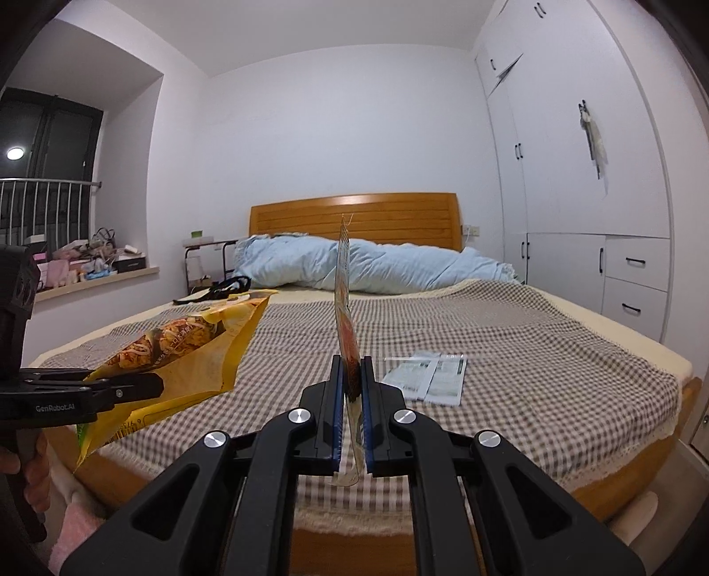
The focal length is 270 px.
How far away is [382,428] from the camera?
0.074 metres

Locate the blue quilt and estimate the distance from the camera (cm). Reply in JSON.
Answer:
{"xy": [399, 266], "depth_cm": 107.8}

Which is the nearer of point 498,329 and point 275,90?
point 498,329

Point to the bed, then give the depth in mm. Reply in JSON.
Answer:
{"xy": [554, 355], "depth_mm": 419}

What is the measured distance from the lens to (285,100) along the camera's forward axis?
80.37 inches

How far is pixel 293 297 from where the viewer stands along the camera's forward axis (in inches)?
45.43

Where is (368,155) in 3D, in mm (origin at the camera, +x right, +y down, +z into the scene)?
(133, -1164, 2091)

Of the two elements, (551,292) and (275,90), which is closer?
(551,292)

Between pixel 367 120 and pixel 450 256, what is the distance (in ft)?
5.468

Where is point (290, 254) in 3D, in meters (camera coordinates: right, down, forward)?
(-0.318, -0.196, 1.356)

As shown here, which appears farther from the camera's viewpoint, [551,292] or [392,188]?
[392,188]

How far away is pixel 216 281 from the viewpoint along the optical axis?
2127mm

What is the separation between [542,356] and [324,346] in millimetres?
453

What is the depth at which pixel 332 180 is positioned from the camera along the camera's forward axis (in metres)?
2.152

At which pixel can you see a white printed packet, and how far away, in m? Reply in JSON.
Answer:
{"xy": [428, 377], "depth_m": 0.411}

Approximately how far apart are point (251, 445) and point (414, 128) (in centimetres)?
250.1

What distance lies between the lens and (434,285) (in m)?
1.026

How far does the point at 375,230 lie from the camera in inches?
83.70

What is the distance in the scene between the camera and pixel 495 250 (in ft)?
6.978

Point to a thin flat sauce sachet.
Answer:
[344, 310]

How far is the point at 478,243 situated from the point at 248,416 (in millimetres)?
2261
